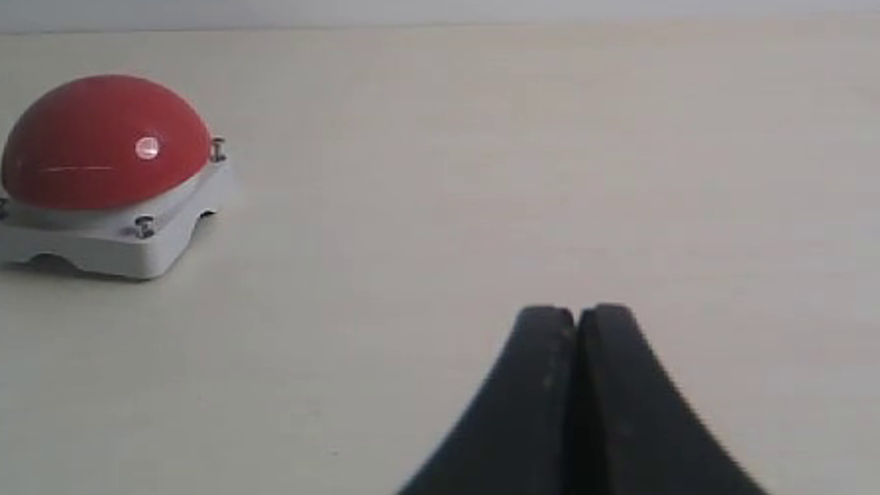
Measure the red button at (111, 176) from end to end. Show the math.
Physical size ≈ 9.5 cm
Endpoints: (98, 273), (126, 74)
Apparent size = sqrt((126 - 98)^2 + (273 - 74)^2) = 201 px
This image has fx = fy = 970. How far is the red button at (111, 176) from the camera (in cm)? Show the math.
Distance = focal length * physical size / apparent size = 970 * 9.5 / 201 = 45.8 cm
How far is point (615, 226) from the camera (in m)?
0.47
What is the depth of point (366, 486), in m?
0.34
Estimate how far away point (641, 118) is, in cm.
56.9
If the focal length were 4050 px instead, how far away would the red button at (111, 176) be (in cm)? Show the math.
Distance = focal length * physical size / apparent size = 4050 * 9.5 / 201 = 191.4 cm
